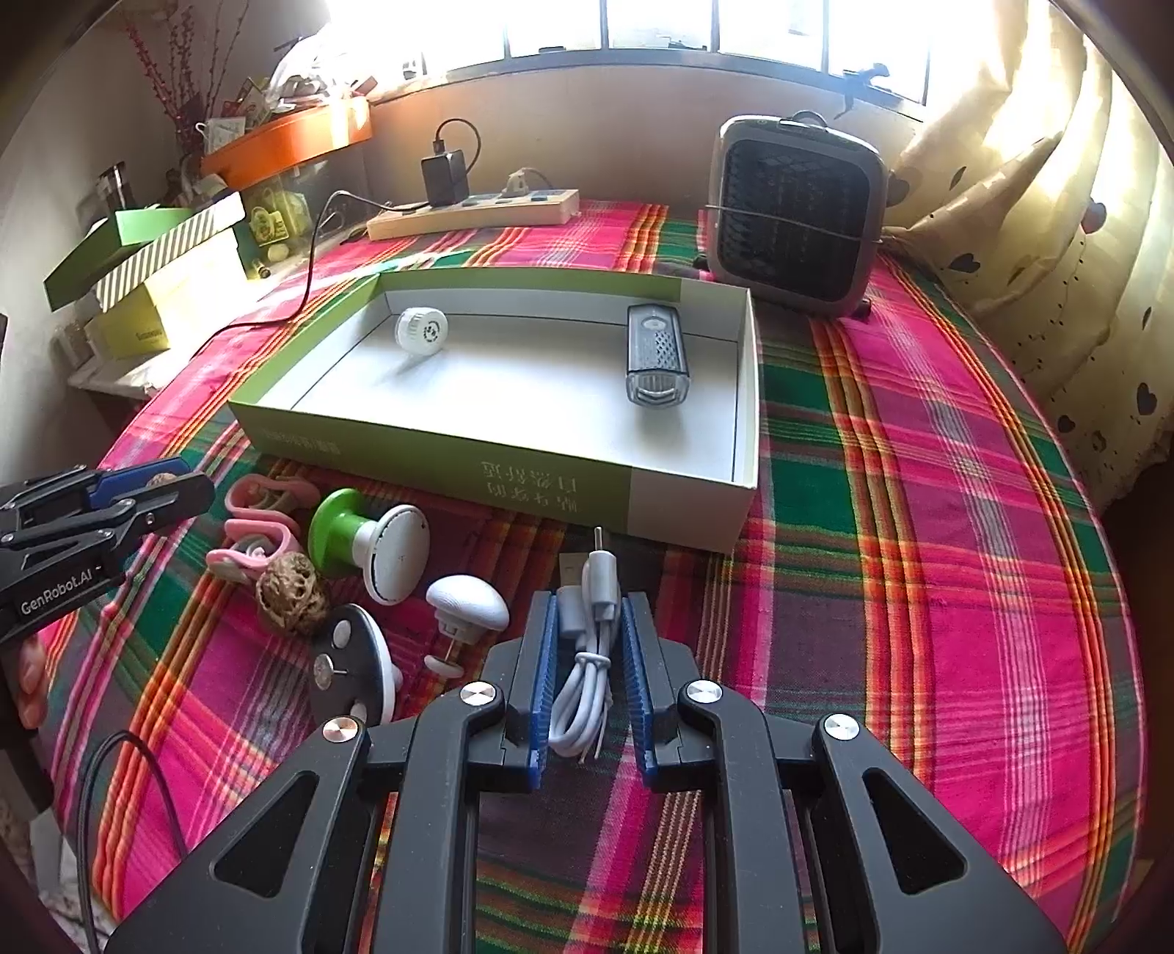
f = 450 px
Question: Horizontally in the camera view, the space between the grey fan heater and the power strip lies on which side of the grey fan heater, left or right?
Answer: left

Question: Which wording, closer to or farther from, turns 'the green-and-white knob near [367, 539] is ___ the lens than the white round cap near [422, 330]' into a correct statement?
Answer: closer to

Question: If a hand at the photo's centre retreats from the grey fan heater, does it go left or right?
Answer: left

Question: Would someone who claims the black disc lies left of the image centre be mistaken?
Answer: no

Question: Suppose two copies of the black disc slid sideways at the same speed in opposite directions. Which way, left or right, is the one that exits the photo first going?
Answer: left

